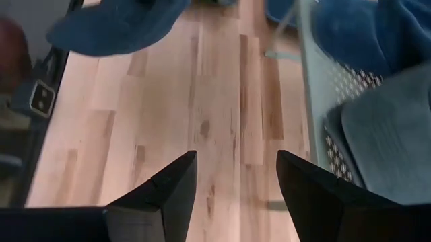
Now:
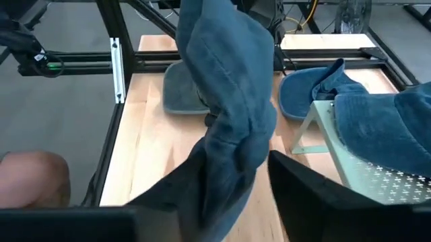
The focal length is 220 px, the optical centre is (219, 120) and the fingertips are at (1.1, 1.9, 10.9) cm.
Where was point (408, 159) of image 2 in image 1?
[366, 59]
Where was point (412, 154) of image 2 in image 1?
[371, 54]
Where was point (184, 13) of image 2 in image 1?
out of view
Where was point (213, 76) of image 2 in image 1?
out of view
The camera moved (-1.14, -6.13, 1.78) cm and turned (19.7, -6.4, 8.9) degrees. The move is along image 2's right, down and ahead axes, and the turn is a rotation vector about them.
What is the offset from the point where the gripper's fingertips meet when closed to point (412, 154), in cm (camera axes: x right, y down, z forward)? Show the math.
Match in image 1: (371, 54)
Lens distortion: small
Without the rotation = (371, 54) rotated by (-19.7, 6.4, -8.9) degrees = (392, 104)
Shift in y = 104 − 154 = -50 px
Pixels from centre = 104 − 120 = -16 px
Depth = (focal length × move down − pixels from centre × move ahead) / shift = (220 × (-6.13) − (-16) × 1.78) / (-50) = (-1348.6 − (-28.48)) / (-50) = -1320.12 / (-50) = 26.4 cm
Right of the camera ≈ 23.6 cm
Down from the camera ≈ 4.1 cm
From the fingertips = (right, down, depth) − fingertips = (23.6, 4.1, 26.4) − (1.1, 1.9, 10.9) = (22.5, 2.2, 15.5) cm
Between the fingers? no
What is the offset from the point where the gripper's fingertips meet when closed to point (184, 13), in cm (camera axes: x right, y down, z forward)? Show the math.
Match in image 1: out of view, so can't triangulate
Estimated depth ≈ 9.5 cm
Right of the camera = (x − centre x) × depth / focal length = (184 − 219) × 9.5 / 220 = -1.5 cm
Down from the camera = (y − centre y) × depth / focal length = (13 − 120) × 9.5 / 220 = -4.6 cm
From the fingertips = (right, down, depth) − fingertips = (-1.5, -4.6, 9.5) − (1.1, 1.9, 10.9) = (-2.6, -6.5, -1.4) cm
Between the fingers? no
